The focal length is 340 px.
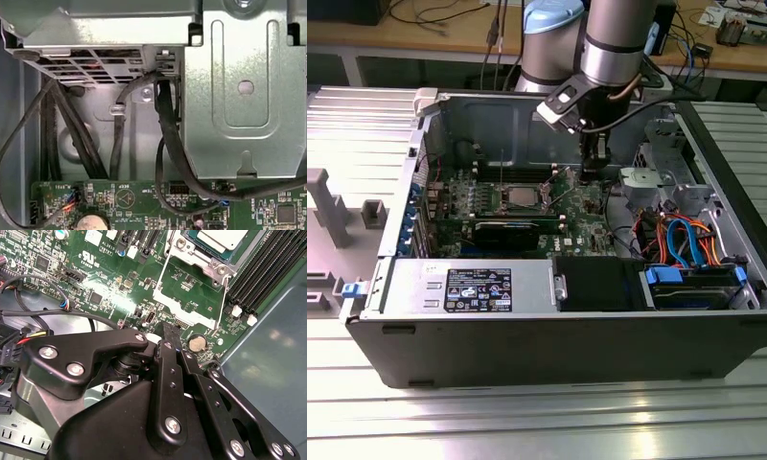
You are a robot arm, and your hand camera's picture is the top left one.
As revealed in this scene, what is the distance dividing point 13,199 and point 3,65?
3.03 inches

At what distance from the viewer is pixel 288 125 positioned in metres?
0.130

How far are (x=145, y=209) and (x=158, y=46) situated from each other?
11.3cm

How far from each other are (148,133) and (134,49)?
0.288 ft

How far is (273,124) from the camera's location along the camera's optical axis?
0.131m

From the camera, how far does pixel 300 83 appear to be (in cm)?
13.2

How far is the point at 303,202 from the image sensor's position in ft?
0.678

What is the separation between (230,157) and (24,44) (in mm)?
94

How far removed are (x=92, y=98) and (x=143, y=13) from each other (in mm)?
109

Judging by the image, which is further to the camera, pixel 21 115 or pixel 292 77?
pixel 21 115

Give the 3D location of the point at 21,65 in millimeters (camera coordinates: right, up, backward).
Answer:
(-81, 30, -213)

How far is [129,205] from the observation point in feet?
0.692

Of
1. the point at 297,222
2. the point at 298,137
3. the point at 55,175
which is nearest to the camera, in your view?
the point at 298,137

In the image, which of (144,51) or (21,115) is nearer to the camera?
(144,51)

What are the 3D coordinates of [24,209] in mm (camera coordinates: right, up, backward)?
(-79, -58, -206)

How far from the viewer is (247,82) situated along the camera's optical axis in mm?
133

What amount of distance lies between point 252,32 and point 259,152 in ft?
0.155

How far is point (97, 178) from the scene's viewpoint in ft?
0.730

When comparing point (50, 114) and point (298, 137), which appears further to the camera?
point (50, 114)

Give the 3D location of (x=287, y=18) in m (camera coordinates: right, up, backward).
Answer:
(0.054, 0.039, -0.136)

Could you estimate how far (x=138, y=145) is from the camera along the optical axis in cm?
22.9

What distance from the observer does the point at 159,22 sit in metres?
0.138

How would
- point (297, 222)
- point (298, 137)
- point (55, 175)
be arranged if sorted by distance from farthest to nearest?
point (55, 175)
point (297, 222)
point (298, 137)
